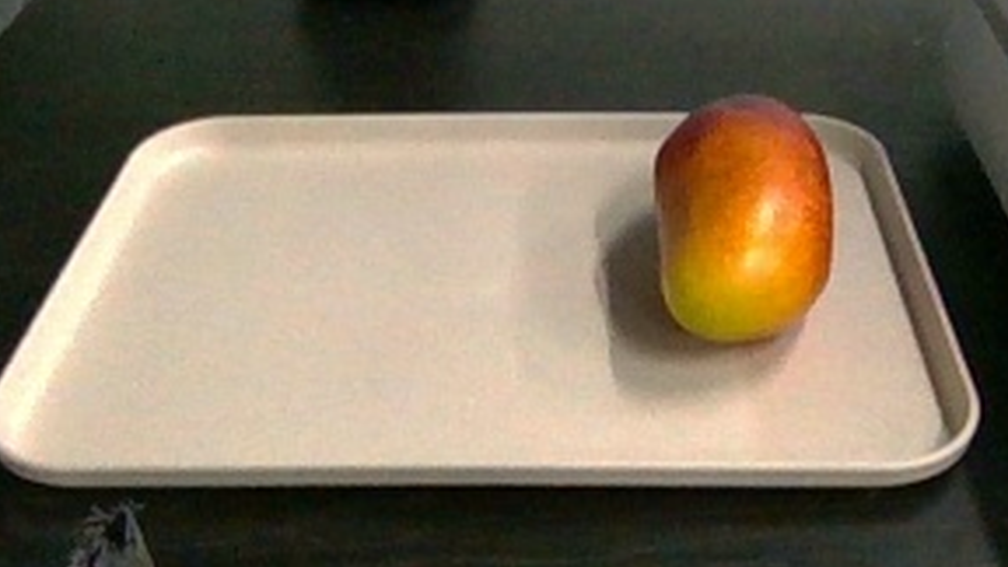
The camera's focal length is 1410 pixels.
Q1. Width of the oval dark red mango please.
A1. 57 millimeters

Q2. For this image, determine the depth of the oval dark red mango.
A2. 446 millimeters

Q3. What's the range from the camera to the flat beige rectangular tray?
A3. 475 millimeters

